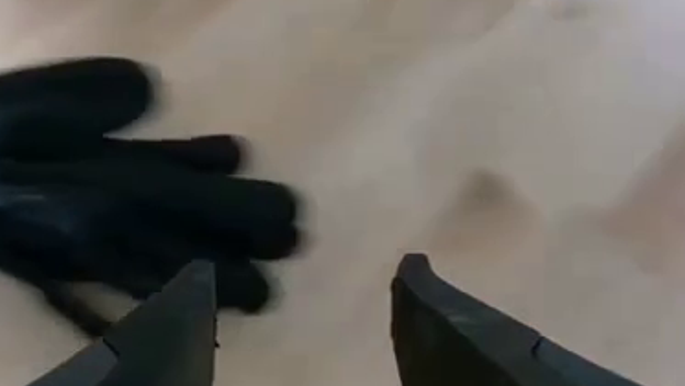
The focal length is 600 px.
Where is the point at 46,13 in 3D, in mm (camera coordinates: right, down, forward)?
(-130, -79, 244)

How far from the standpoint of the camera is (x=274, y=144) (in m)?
0.26

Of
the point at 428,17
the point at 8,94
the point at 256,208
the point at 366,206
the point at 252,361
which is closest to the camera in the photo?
the point at 8,94

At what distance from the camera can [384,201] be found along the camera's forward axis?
0.873ft

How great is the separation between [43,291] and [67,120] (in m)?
0.06

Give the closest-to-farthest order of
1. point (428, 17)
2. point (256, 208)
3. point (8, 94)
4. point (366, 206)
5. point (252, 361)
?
1. point (8, 94)
2. point (256, 208)
3. point (252, 361)
4. point (366, 206)
5. point (428, 17)

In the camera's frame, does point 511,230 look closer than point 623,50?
Yes

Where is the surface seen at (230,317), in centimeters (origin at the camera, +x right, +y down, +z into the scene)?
(-4.6, 5.0, 23.7)

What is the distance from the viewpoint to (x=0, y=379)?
209 mm

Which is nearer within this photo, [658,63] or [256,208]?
[256,208]

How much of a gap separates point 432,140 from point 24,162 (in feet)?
0.57

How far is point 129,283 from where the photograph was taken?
20.4 cm

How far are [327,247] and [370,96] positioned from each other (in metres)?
0.07

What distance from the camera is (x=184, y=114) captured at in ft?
0.82

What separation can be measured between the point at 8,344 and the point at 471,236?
19.7cm

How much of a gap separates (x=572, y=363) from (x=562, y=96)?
0.25 metres

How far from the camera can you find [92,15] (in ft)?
0.82

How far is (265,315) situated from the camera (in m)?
0.24

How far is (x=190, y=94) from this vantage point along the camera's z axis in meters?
0.25

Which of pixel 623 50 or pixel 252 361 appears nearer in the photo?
pixel 252 361

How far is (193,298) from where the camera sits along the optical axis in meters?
0.09

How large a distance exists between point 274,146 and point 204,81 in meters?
0.04

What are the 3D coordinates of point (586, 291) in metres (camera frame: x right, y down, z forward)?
(0.106, 0.043, 0.281)
